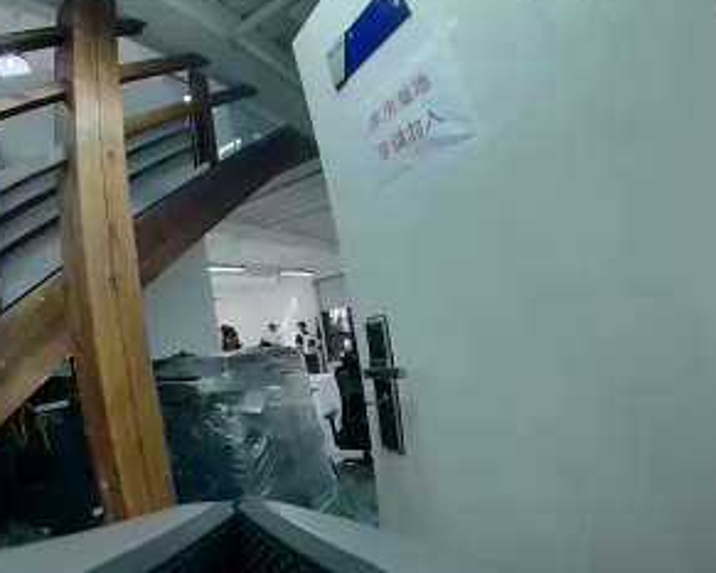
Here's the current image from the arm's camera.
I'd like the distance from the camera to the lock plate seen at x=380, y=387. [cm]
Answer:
91.7 centimeters
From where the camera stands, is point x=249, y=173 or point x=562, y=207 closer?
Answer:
Point x=562, y=207
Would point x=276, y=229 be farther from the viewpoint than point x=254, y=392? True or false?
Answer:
True
